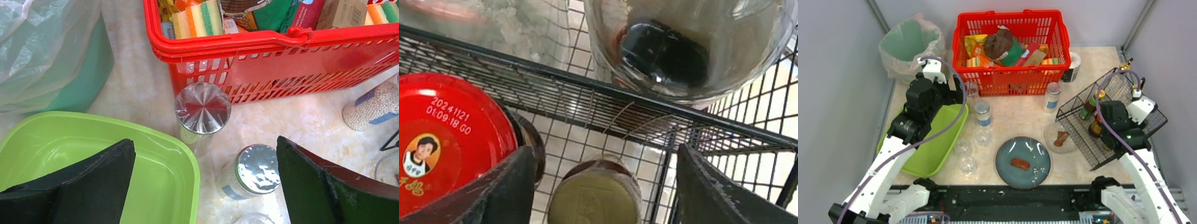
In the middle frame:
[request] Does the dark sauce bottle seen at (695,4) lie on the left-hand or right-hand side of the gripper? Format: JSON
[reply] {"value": "right"}
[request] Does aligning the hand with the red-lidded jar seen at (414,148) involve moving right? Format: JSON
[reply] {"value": false}
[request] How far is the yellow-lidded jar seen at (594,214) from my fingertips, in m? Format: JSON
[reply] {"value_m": 0.027}
